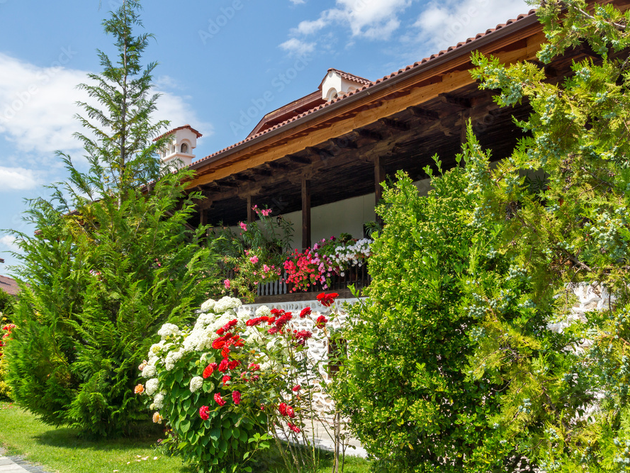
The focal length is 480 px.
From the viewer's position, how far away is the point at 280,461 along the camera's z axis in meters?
4.38

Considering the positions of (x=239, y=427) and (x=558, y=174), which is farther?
(x=239, y=427)

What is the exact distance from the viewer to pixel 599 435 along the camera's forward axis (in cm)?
188

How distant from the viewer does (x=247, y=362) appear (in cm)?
403

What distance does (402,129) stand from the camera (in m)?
7.00

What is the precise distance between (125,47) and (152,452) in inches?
361

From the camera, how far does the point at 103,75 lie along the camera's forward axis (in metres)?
10.7

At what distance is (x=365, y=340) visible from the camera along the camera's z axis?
2.84 m

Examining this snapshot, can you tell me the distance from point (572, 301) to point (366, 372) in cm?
125

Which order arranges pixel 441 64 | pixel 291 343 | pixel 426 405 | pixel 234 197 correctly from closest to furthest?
1. pixel 426 405
2. pixel 291 343
3. pixel 441 64
4. pixel 234 197

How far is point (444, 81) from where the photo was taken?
230 inches

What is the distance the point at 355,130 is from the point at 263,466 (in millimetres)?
4645

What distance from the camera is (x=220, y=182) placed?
10.1m

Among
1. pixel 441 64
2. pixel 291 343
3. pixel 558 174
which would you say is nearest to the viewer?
pixel 558 174

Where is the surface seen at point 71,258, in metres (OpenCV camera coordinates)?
(-3.27, 0.29, 6.39)

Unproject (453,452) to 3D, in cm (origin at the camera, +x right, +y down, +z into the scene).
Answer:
(76, 119, 263)

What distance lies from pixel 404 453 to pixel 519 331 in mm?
990

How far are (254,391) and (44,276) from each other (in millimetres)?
4081

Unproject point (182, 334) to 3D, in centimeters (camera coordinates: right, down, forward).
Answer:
(-136, 100, 489)

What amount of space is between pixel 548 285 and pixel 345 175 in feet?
24.9

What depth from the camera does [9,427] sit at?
7036 millimetres

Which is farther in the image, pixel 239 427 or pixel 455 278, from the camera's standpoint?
pixel 239 427
